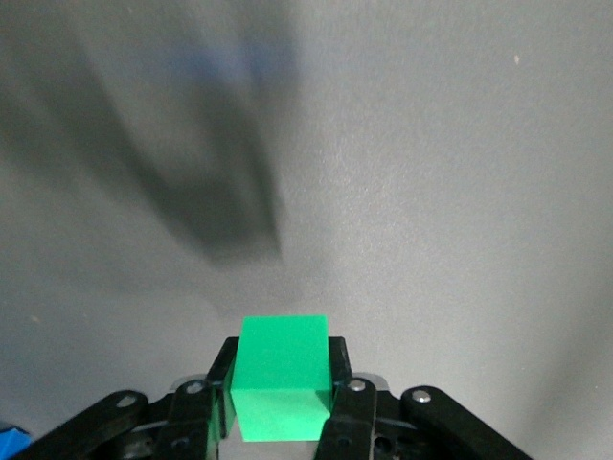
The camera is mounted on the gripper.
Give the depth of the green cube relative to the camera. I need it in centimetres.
13.0

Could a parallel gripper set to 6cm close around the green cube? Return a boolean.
True

